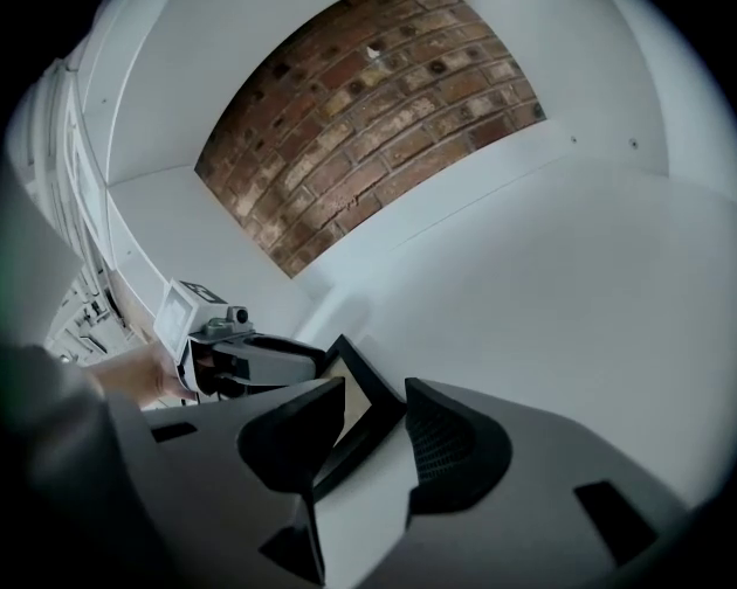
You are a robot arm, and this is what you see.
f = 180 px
The spot at (x=479, y=188) sits 264 millimeters from the camera.
The camera sees the spot at (x=352, y=335) at a depth of 234 millimeters.
The spot at (x=232, y=227) lies at roughly 344 millimeters from the camera.
Relative to the camera, the spot at (x=385, y=177) sits at a depth of 355 millimeters.
Of the spot at (x=434, y=304) and the spot at (x=288, y=291), the one in front from the camera's view is the spot at (x=434, y=304).
The segment joining the spot at (x=479, y=188) and the spot at (x=315, y=145) has a length of 360 millimeters.
The range from the camera to the spot at (x=315, y=145) is 322 millimeters.
Measured point to point, the spot at (x=288, y=291) and the spot at (x=352, y=335) are 266 millimeters apart.
